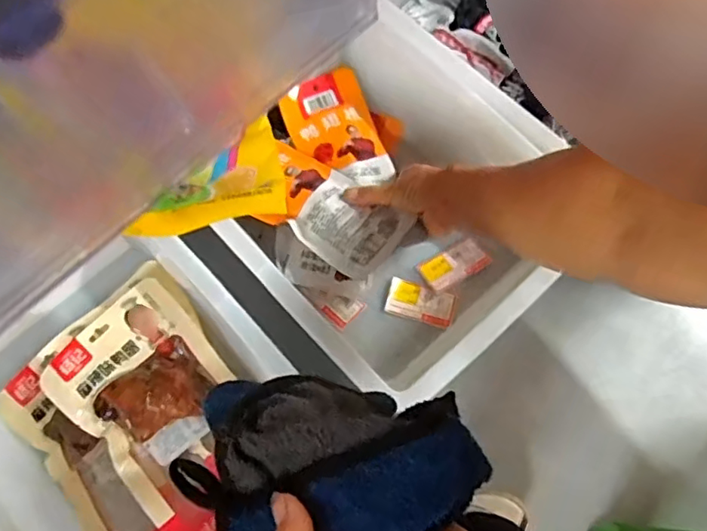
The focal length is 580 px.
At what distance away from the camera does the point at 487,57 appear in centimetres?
65.7

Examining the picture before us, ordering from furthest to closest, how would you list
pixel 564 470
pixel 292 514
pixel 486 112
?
pixel 564 470 → pixel 486 112 → pixel 292 514

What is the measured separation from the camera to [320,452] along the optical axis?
257mm

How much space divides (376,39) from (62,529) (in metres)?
0.568

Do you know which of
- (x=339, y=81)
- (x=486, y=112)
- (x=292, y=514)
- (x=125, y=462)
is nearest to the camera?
(x=292, y=514)

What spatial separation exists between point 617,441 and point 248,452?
59.3cm

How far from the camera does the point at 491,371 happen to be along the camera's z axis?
2.416 ft

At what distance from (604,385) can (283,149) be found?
48.1 centimetres

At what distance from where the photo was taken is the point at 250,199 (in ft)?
1.057

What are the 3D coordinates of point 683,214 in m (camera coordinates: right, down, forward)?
(0.160, -0.024, 0.294)

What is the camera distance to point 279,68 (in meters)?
0.683

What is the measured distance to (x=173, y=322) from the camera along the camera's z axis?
0.561m

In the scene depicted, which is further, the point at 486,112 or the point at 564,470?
the point at 564,470

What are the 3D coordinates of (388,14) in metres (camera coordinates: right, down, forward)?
(0.035, -0.253, 0.596)

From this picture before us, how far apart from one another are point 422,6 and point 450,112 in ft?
0.623

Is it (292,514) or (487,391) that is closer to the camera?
(292,514)

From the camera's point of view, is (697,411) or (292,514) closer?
(292,514)

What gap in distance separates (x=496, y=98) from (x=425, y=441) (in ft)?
1.348

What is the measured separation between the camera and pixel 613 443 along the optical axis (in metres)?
0.721

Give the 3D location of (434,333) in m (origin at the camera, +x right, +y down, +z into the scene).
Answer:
(0.084, 0.071, 0.610)

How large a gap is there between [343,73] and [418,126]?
10.4 centimetres

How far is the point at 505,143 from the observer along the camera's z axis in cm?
57.7

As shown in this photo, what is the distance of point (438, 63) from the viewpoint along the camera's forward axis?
23.07 inches
